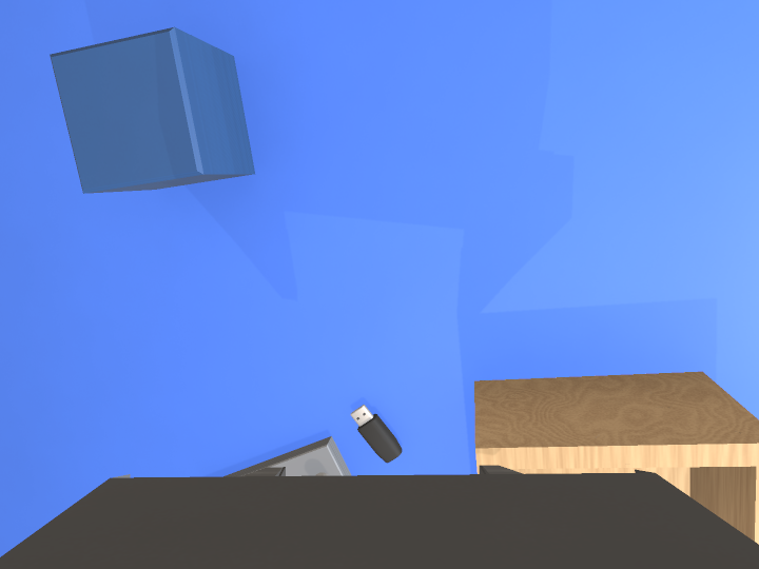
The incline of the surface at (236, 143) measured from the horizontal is 90°.
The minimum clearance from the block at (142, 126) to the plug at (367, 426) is 11.1 cm.
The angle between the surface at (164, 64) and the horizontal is 0°.
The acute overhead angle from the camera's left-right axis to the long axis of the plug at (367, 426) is 51°.
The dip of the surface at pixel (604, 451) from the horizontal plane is 3°.
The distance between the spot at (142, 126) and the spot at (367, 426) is 14.8 cm.
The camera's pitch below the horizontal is 75°.
